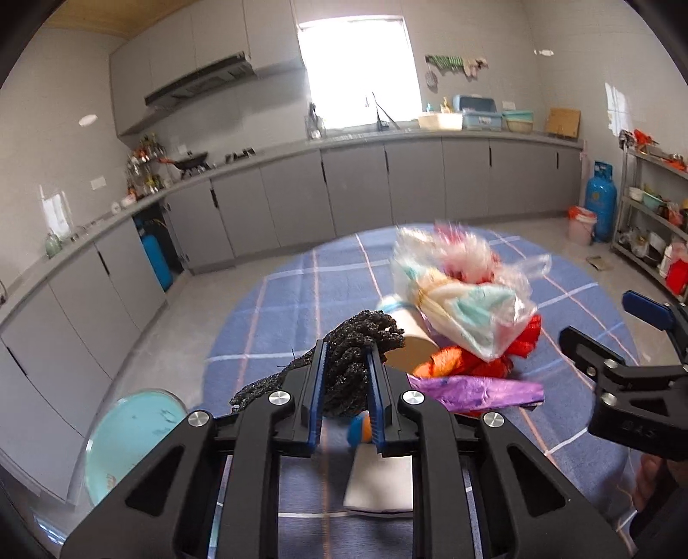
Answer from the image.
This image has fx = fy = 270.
> Estimate the distance between the camera and the spot at pixel column 397, row 161.
1: 0.57 m 2: 1.66 m 3: 0.82 m 4: 1.16 m
2
> Tell me the depth offset from the spot at pixel column 342, row 338 to the spot at pixel column 279, row 193.
1: 2.94 m 2: 0.88 m 3: 1.60 m
3
> Is the separation between the spot at pixel column 273, row 88 and the camera under 3 m?
1: Yes 2: No
1
